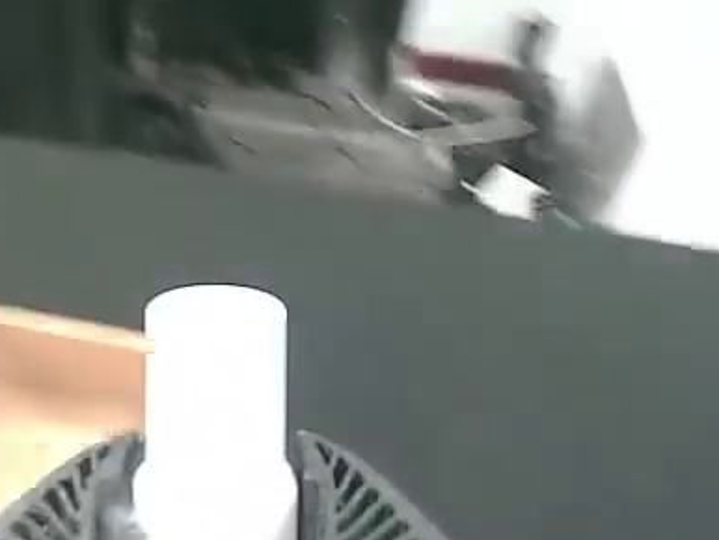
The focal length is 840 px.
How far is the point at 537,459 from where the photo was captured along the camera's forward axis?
43.2 cm

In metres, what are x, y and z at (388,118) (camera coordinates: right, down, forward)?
(0.057, -0.310, 1.759)

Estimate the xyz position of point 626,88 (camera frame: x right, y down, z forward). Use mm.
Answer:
(386, -263, 1304)

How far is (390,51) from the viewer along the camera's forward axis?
1.896 m

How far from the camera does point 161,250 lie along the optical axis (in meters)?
0.489

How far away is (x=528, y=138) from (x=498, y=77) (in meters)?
0.248

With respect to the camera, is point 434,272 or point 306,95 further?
point 306,95

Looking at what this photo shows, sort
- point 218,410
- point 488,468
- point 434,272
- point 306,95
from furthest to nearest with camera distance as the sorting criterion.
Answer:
1. point 306,95
2. point 434,272
3. point 488,468
4. point 218,410

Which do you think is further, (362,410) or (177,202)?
(177,202)

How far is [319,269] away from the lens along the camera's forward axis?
49.6 cm

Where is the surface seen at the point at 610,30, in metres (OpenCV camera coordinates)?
(0.378, -0.364, 1.368)

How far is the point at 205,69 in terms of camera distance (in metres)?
1.749

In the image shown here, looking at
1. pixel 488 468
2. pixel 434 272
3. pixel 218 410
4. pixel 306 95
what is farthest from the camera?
pixel 306 95

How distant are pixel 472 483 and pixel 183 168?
0.268m

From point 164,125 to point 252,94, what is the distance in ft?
0.678

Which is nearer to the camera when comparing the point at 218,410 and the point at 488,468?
the point at 218,410

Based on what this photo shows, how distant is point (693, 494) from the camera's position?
0.431 m

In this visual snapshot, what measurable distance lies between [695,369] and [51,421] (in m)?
0.345

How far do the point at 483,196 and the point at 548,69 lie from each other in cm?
28.8

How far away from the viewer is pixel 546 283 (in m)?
0.511

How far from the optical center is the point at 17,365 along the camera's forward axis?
415mm

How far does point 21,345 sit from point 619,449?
30.7cm

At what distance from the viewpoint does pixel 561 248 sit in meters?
0.532
